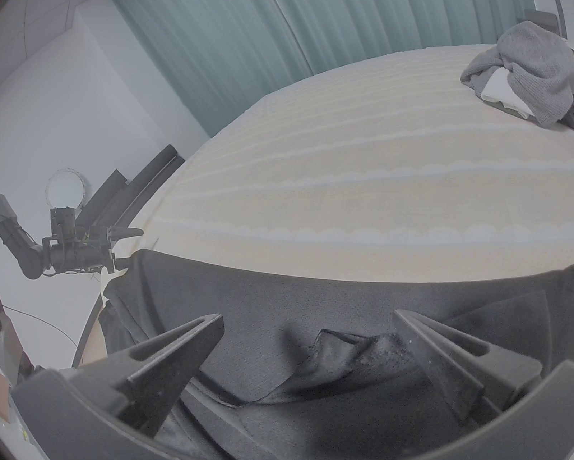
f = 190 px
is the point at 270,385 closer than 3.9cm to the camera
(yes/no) No
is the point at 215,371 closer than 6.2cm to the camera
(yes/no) No
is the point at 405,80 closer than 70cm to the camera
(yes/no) Yes
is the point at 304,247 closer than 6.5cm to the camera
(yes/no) No
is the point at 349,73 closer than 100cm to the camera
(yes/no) Yes
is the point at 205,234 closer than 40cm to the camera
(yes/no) Yes
